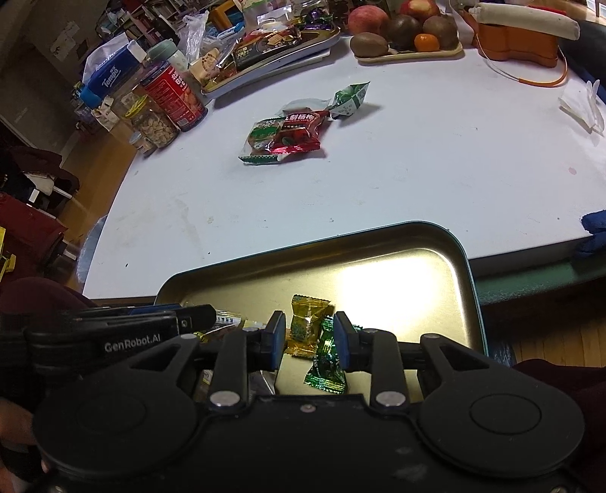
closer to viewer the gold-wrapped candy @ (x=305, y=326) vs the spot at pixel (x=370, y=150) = gold-wrapped candy @ (x=305, y=326)
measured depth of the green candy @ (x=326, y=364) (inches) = 7.9
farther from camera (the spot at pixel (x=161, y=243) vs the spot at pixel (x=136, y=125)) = spot at pixel (x=136, y=125)
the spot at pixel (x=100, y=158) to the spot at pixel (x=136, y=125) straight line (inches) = 88.2
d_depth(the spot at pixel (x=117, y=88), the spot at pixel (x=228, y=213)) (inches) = 3.9
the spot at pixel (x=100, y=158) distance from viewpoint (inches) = 78.3
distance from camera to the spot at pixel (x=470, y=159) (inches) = 9.9
